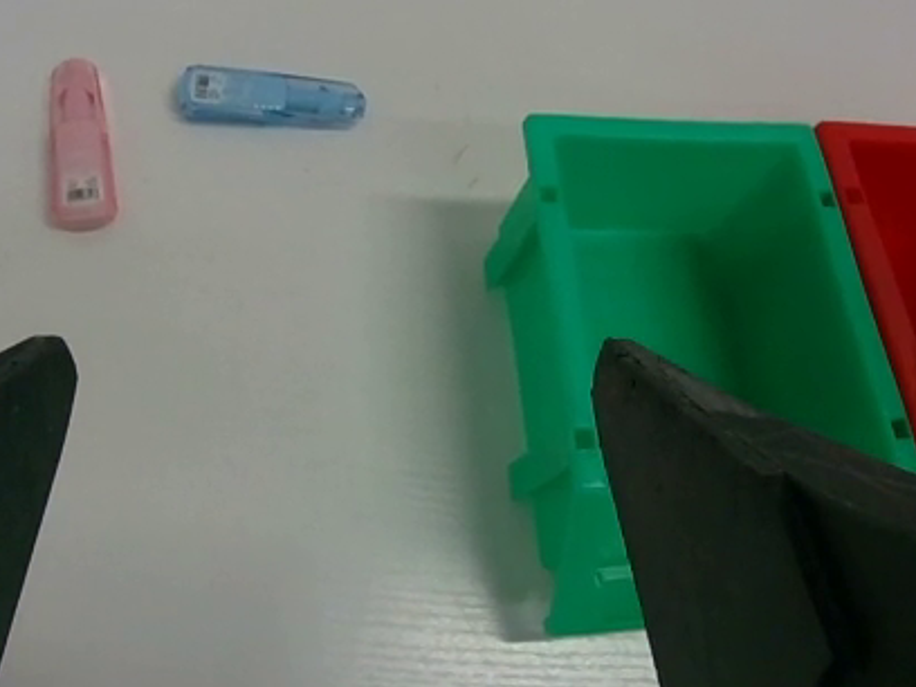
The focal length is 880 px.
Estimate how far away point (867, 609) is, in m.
0.07
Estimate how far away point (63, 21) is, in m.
0.42
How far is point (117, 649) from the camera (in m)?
0.30
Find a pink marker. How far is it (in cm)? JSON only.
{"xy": [79, 167], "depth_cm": 36.9}
